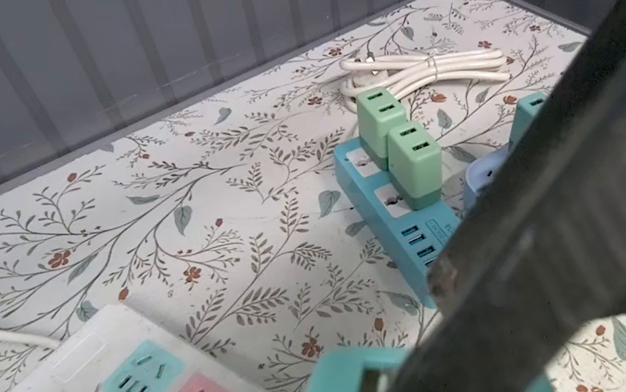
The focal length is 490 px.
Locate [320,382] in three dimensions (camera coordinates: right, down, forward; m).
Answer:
(0.002, 0.027, 0.076)

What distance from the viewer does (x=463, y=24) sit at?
60.7cm

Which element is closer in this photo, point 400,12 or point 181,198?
point 181,198

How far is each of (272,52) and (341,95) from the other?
14.3cm

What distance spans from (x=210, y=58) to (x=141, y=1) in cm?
8.5

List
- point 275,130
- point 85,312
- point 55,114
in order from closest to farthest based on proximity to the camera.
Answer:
point 85,312 → point 275,130 → point 55,114

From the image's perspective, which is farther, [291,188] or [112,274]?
[291,188]

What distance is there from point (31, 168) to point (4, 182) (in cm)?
2.5

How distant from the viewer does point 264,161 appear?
1.563 ft

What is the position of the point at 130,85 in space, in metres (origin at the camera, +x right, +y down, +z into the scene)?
(-0.173, -0.100, 0.566)

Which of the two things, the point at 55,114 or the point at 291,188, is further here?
the point at 55,114

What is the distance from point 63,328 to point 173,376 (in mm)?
119

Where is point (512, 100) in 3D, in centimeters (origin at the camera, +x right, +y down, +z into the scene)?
(20.7, -9.2, 48.6)

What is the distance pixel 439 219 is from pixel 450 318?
0.309 m

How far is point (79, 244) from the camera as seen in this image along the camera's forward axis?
43.7 centimetres

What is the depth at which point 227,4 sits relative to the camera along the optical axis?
581 mm

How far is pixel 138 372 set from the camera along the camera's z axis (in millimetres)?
307

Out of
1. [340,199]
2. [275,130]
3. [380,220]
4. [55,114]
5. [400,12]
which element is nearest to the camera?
[380,220]

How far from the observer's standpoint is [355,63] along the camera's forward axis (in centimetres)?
49.2

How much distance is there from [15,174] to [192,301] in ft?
0.879

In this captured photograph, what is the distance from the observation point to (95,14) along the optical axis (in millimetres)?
520

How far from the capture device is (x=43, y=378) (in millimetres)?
317

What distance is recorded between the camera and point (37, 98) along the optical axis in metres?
0.528
